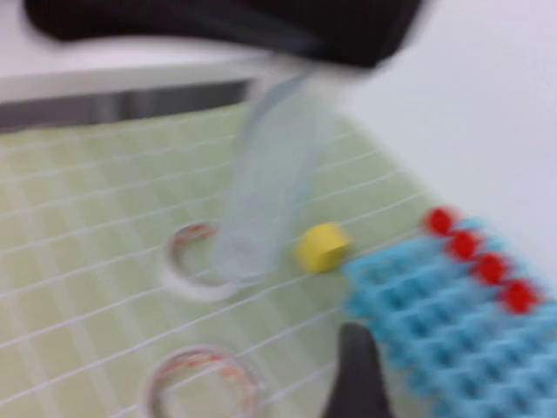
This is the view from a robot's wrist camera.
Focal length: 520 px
depth to point (420, 45):
657 millimetres.
depth at point (45, 191):
552 millimetres.
camera-to-rack at pixel (452, 322) distance:
492 millimetres.
point (539, 78) camera distance:
544 millimetres.
distant one of point (318, 372), point (344, 286):
Point (344, 286).
nearer to lens (point (544, 138) / point (221, 85)):
Point (544, 138).
distance between the rack at pixel (452, 322) and point (344, 286):
113 millimetres.
